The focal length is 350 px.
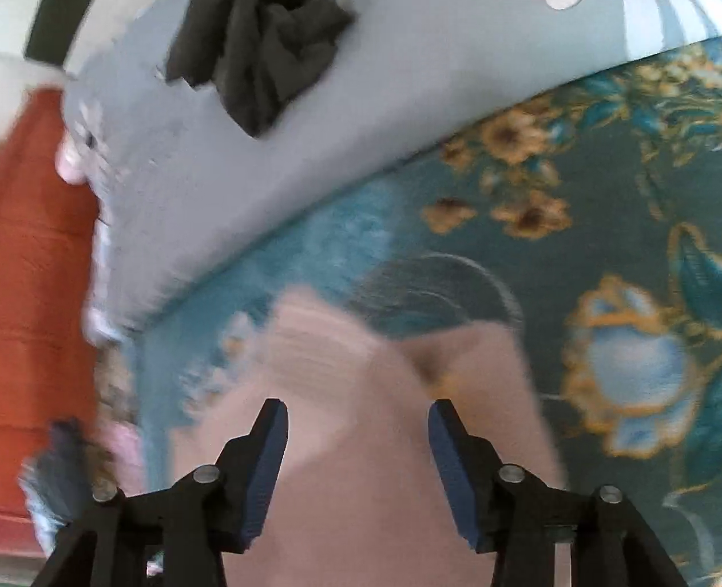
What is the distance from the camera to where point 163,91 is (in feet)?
1.873

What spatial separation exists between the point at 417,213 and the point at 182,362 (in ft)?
1.227

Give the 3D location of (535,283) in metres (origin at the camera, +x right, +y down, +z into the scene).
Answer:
(0.092, -0.006, 0.167)

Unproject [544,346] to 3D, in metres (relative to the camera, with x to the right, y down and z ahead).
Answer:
(0.093, 0.026, 0.158)

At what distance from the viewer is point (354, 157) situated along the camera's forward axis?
9.33 inches

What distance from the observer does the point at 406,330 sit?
0.214 meters

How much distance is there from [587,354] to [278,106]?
30.4cm

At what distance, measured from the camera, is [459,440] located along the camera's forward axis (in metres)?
0.092

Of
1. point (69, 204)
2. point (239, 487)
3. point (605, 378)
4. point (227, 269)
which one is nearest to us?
point (239, 487)

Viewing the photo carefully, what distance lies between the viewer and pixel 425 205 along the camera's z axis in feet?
0.725

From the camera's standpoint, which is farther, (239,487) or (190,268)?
(190,268)

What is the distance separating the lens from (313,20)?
0.237 meters

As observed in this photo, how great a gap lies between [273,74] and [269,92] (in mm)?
20

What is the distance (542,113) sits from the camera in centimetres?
17.4

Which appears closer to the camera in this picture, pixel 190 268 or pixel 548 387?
pixel 548 387

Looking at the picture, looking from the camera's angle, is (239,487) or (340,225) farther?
(340,225)

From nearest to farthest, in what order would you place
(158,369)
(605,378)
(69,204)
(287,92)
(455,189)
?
1. (605,378)
2. (455,189)
3. (287,92)
4. (158,369)
5. (69,204)

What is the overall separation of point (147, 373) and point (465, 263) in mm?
561

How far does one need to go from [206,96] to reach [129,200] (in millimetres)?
288

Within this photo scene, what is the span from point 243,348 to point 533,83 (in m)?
0.330

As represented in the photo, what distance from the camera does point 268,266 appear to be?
0.322m

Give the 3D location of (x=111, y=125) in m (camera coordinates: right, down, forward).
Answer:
(-0.587, -0.410, 0.599)

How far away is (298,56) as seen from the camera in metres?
0.251
